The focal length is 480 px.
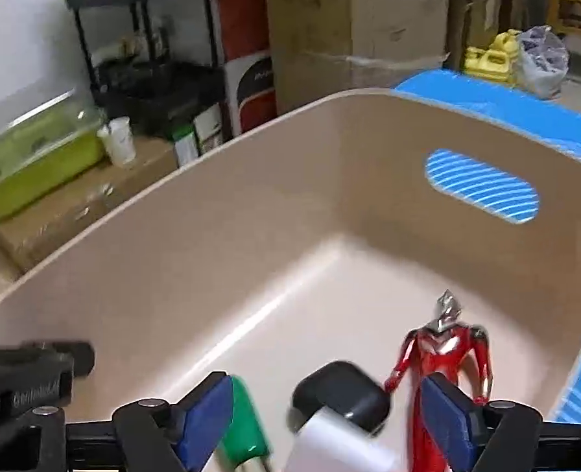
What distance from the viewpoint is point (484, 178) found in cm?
35.9

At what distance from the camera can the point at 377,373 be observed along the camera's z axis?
0.278 m

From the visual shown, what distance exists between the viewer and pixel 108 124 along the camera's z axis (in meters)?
0.935

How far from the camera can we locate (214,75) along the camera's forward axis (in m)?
1.066

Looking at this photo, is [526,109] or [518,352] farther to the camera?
[526,109]

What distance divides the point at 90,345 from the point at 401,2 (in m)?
0.974

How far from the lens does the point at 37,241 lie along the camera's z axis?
2.654 feet

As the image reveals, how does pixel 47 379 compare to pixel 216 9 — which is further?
pixel 216 9

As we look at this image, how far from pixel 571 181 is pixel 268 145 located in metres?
0.176

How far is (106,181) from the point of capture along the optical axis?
91.6 cm

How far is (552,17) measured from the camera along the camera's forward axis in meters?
1.526

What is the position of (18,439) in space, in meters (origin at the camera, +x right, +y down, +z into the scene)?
(-0.053, 0.037, 0.077)

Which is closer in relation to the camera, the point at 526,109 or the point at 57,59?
the point at 526,109

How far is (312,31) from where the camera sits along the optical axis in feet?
3.150

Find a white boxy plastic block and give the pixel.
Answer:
(338, 465)

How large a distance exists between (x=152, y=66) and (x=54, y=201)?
0.336 metres

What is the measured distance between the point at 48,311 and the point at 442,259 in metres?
0.251

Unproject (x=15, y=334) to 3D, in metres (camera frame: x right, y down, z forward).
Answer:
(-0.127, 0.042, 0.194)
